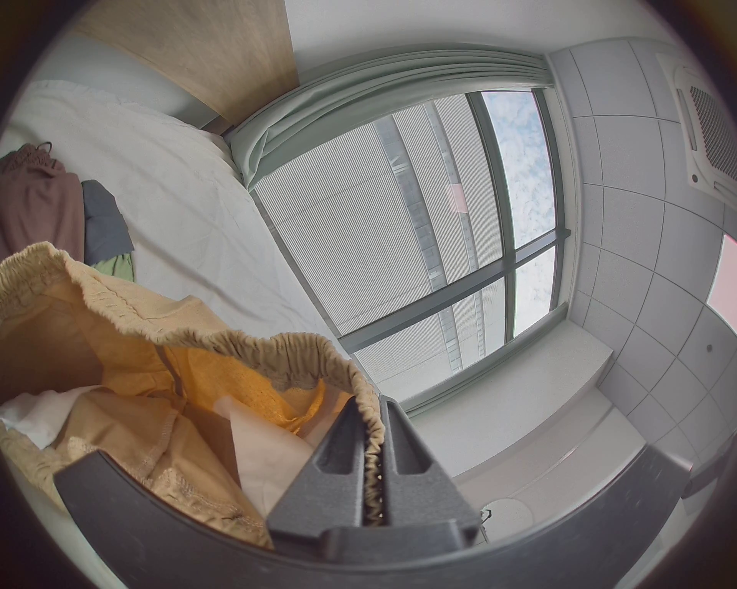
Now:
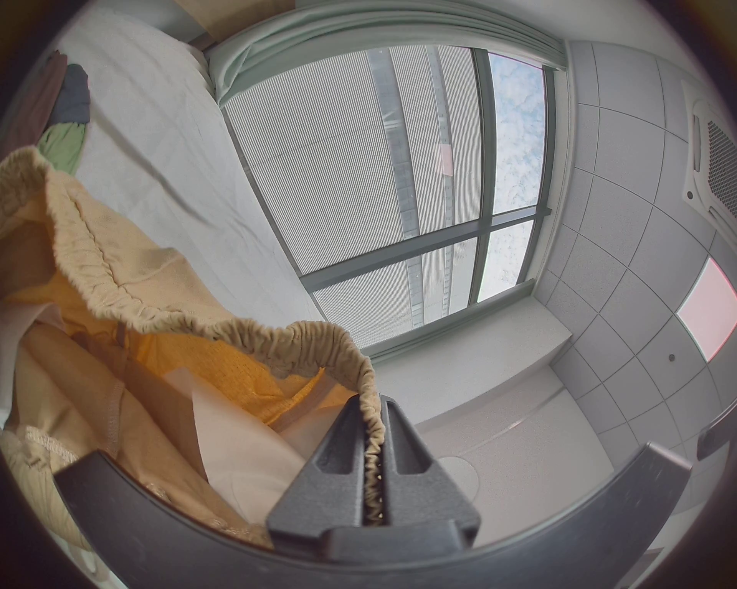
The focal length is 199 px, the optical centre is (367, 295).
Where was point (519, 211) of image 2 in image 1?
[541, 239]
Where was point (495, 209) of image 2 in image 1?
[516, 243]
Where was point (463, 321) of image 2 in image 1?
[502, 359]
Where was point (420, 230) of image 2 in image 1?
[449, 280]
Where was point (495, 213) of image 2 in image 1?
[518, 245]
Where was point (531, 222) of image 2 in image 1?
[553, 247]
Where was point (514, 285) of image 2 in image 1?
[547, 313]
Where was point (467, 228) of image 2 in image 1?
[493, 269]
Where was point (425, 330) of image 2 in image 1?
[465, 375]
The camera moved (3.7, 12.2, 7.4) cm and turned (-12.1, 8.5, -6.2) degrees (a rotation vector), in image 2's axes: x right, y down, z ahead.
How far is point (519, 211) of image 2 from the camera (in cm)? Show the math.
Same point in image 1: (541, 239)
Lens distortion: too large to triangulate
Depth ≈ 160.6 cm
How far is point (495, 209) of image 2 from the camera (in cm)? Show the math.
Same point in image 1: (516, 243)
Lens distortion: too large to triangulate
Depth ≈ 157.1 cm
